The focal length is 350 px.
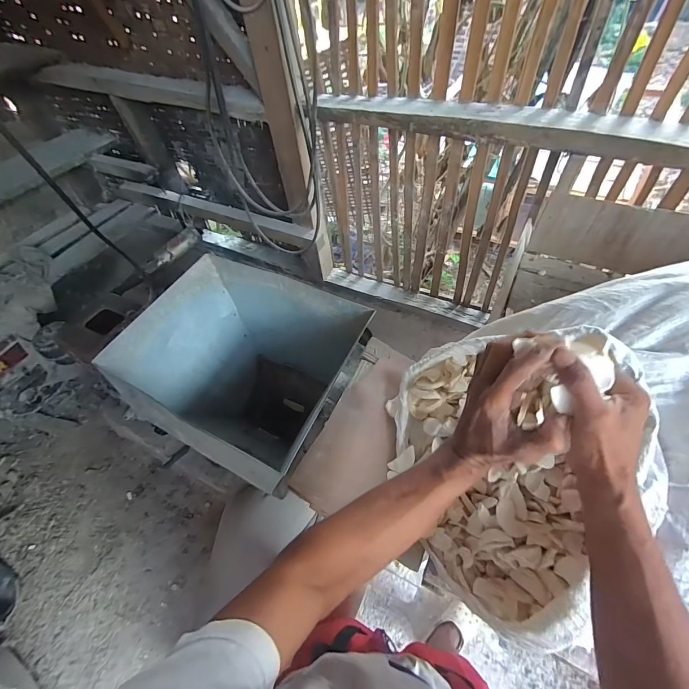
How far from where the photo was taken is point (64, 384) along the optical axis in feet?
5.92

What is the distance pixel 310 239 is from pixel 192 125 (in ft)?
1.91

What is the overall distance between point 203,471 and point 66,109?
1.70 m

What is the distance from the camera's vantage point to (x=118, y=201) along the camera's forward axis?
1853mm

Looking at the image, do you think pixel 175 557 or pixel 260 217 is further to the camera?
pixel 175 557

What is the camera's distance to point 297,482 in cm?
51.2

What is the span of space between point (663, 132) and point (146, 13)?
4.371ft

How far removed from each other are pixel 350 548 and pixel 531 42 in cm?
94.4

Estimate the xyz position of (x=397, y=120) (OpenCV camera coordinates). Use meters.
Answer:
(0.126, -0.531, 0.837)

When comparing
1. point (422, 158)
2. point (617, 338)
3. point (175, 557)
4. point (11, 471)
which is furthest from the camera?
point (11, 471)

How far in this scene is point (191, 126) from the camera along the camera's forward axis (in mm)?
1245

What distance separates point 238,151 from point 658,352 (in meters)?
1.14

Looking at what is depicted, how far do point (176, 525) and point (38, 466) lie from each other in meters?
0.85

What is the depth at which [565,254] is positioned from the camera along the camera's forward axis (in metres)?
0.88

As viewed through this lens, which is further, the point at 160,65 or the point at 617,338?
the point at 160,65

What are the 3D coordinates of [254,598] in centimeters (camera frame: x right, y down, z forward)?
(-7.9, 22.2, 30.9)

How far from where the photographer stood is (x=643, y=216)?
748mm

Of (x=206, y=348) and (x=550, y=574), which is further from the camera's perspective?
(x=206, y=348)

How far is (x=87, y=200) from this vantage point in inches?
75.51

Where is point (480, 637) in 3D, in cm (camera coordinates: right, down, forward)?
(43.2, 93.0, 112.1)

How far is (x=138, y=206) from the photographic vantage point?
1.78 metres

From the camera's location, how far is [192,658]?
24.4cm

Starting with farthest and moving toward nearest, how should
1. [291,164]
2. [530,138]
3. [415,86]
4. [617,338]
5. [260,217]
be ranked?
[260,217] > [291,164] > [415,86] > [530,138] > [617,338]
